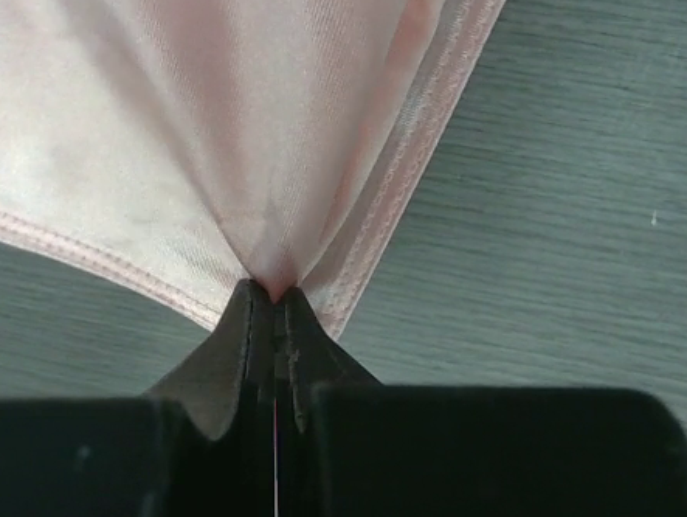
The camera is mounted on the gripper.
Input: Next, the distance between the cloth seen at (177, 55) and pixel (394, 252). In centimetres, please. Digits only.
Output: 7.3
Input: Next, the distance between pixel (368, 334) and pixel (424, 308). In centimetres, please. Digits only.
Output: 1.9
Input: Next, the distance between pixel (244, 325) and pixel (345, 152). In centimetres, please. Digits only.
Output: 5.0
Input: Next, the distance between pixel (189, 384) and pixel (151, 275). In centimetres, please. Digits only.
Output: 9.2
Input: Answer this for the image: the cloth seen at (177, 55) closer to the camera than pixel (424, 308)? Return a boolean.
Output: True
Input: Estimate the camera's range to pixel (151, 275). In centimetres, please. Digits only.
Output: 17.2
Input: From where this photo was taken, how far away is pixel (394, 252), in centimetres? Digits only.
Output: 16.0
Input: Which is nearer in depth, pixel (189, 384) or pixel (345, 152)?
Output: pixel (189, 384)
